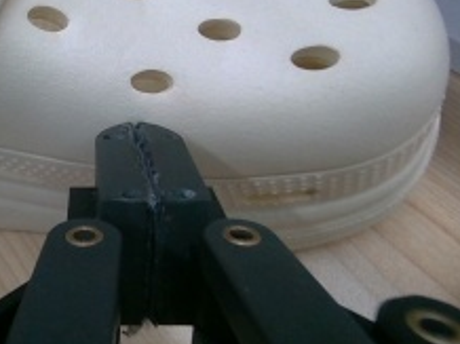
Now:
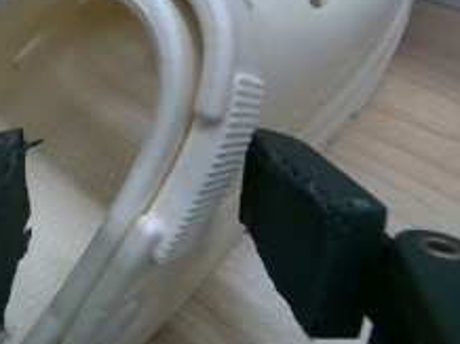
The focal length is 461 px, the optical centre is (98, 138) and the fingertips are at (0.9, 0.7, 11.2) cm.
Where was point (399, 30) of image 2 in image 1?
[294, 51]
